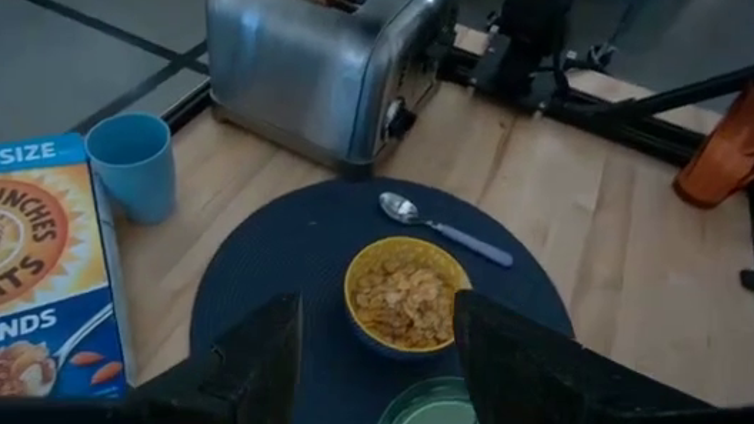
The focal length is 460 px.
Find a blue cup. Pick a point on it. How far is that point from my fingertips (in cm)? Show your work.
Where the fingertips would meet: at (385, 315), depth ≈ 11.0 cm
Blue cup: at (129, 142), depth ≈ 48.1 cm
Ahead = object depth - fingertip depth = 48.1 - 11.0 = 37.1 cm
Right of the fingertips ≈ -23.4 cm
Down from the fingertips ≈ -11.6 cm
Straight-line distance = sqrt(ahead^2 + right^2 + down^2) = sqrt(37.1^2 + (-23.4)^2 + (-11.6)^2) = 45.4 cm
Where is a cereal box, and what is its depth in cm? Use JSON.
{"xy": [4, 320], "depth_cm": 37.2}
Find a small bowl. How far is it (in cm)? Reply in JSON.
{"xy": [407, 250], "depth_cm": 46.7}
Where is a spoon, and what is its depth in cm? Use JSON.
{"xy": [399, 207], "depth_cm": 54.6}
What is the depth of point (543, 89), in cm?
71.3
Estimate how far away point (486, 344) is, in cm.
8.8
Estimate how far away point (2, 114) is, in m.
1.845
